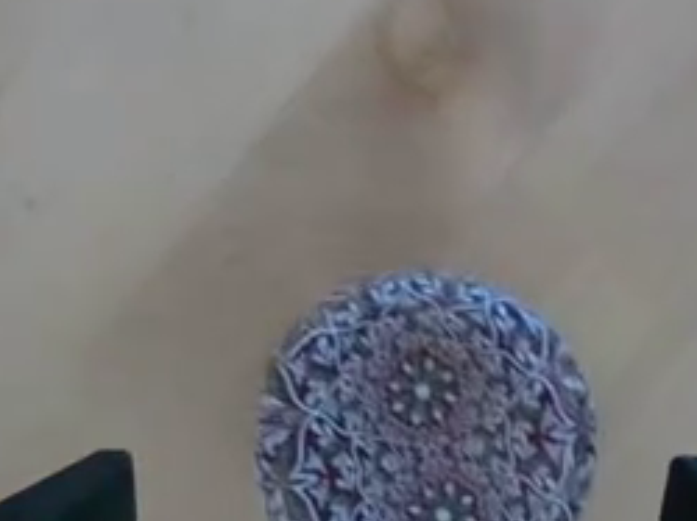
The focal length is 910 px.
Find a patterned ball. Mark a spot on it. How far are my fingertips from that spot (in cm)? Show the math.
Where the fingertips would meet: pixel (396, 492), depth ≈ 11.0 cm
Patterned ball: pixel (427, 438), depth ≈ 16.2 cm
Ahead = object depth − fingertip depth = 16.2 − 11.0 = 5.2 cm
Right of the fingertips ≈ 1.1 cm
Down from the fingertips ≈ 0.0 cm
Distance = √(ahead² + right² + down²) = √(5.2² + 1.1² + 0.0²) = 5.3 cm
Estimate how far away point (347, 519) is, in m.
0.161
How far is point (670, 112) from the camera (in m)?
0.191
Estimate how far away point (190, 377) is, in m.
0.195
